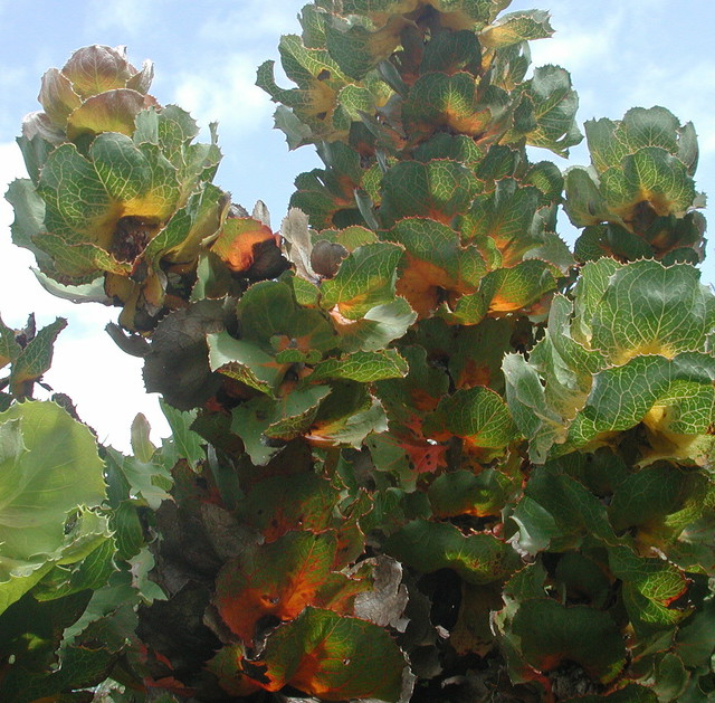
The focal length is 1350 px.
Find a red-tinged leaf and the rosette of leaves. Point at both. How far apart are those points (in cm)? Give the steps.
Red-tinged leaf: pixel (333, 658), depth ≈ 105.7 cm
Rosette of leaves: pixel (115, 189), depth ≈ 110.2 cm
Difference across the image ≈ 41.3 cm
Depth difference = 110.2 − 105.7 = 4.5 cm
Straight-line distance = √(difference across the image² + depth difference²) = √(41.3² + 4.5²) = 41.5 cm
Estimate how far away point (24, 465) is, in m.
1.072
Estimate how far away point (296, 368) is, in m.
1.141
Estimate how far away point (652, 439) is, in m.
1.168
